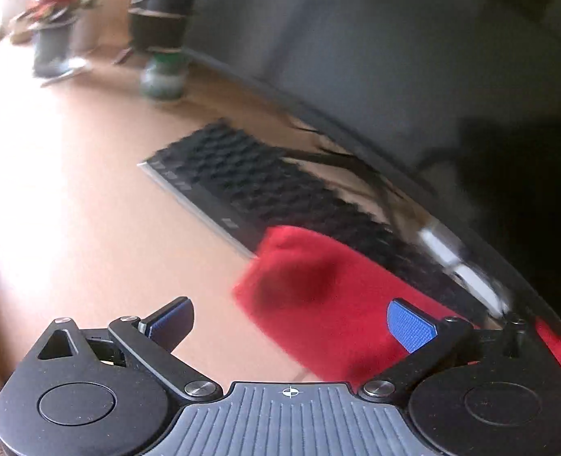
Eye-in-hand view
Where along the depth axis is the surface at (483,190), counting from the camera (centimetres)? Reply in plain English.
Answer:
The depth of the surface at (483,190) is 27.5 centimetres.
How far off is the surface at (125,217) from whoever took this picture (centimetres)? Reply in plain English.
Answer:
In camera coordinates, the surface at (125,217) has a depth of 28.4 centimetres.
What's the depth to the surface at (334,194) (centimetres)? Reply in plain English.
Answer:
Measured from the camera, the surface at (334,194) is 35.3 centimetres away.
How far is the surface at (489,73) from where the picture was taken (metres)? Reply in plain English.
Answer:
The surface at (489,73) appears at a camera distance of 0.227 metres.
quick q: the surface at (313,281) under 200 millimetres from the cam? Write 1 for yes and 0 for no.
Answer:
0
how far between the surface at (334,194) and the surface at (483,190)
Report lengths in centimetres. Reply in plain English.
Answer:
The distance separating the surface at (334,194) and the surface at (483,190) is roughly 17.1 centimetres.
